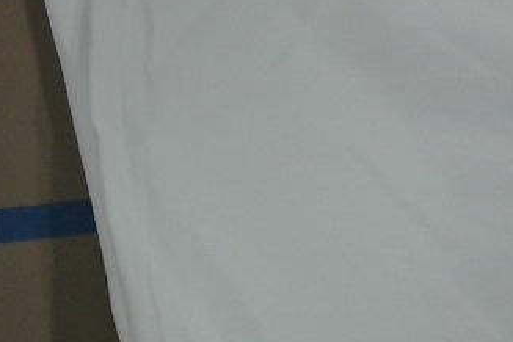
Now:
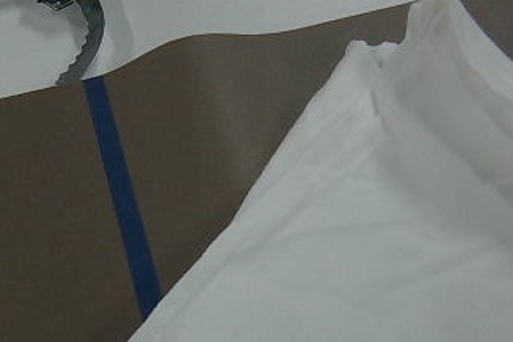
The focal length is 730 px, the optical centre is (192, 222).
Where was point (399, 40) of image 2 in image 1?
out of view
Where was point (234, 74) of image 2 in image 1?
out of view
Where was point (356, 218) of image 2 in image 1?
out of view
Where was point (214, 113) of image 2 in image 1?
out of view
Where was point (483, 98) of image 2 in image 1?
out of view
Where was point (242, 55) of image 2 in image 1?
out of view
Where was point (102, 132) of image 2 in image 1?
out of view
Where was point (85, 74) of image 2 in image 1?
out of view
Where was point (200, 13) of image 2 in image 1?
out of view
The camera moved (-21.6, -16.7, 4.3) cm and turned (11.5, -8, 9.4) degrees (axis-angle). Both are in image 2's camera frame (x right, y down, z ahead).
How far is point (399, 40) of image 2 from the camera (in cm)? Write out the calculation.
Same point in image 1: out of view, so can't triangulate
Depth by eye ≈ 35.9 cm
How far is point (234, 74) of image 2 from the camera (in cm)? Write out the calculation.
Same point in image 1: out of view, so can't triangulate
Depth by eye ≈ 34.9 cm
